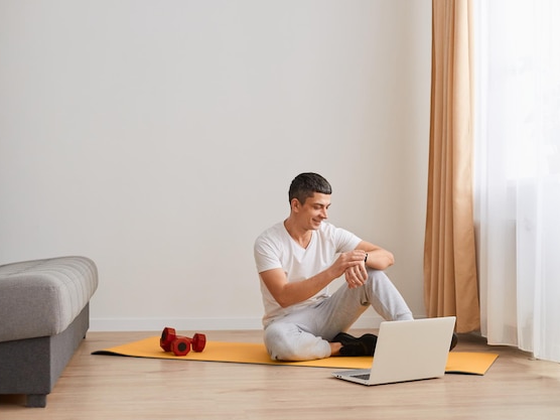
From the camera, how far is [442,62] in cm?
438

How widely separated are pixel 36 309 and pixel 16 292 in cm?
8

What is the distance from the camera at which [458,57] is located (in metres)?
4.07

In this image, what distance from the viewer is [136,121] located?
4.62 m

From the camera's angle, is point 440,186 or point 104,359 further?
point 440,186

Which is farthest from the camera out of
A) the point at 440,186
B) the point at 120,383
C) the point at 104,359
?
the point at 440,186

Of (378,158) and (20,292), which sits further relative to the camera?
(378,158)

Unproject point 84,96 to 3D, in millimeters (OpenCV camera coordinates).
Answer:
(-1112, -646, 4584)

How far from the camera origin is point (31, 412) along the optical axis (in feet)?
8.11

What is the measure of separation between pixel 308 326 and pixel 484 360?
759mm

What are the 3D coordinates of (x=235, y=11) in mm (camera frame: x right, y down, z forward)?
(-261, -1156, 4710)

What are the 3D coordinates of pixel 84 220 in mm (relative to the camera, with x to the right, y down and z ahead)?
(-1107, 57, 4565)

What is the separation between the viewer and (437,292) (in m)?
4.34

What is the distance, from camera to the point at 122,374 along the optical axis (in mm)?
3120

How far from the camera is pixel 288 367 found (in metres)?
3.26

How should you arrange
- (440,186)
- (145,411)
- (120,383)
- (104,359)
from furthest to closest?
(440,186)
(104,359)
(120,383)
(145,411)

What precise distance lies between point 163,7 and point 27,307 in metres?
2.56

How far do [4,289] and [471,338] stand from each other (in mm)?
2540

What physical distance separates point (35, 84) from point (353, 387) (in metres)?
2.71

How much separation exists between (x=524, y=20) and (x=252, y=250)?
200cm

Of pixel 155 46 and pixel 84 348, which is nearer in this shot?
pixel 84 348

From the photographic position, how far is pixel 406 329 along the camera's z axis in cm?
283

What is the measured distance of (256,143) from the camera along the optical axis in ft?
15.5
